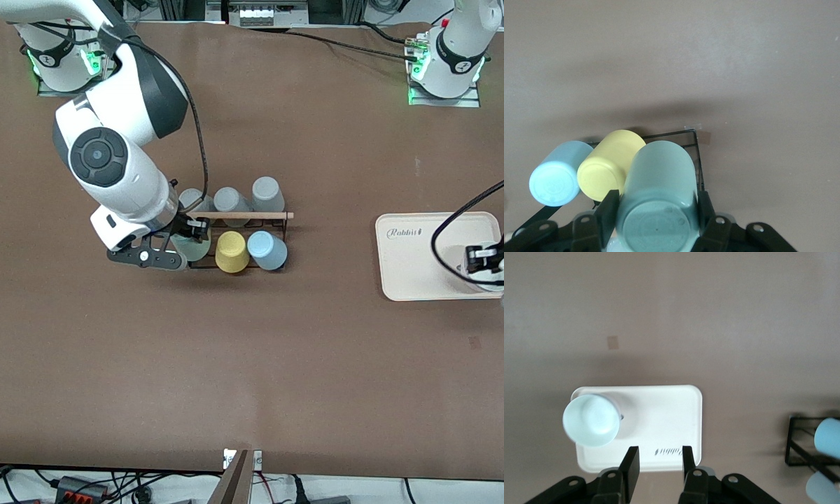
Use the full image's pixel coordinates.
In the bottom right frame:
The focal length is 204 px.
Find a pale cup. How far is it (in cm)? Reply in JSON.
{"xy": [592, 420], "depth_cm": 47.4}
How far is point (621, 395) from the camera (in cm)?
47.9
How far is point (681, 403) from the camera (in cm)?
48.7
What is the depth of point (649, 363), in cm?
46.8
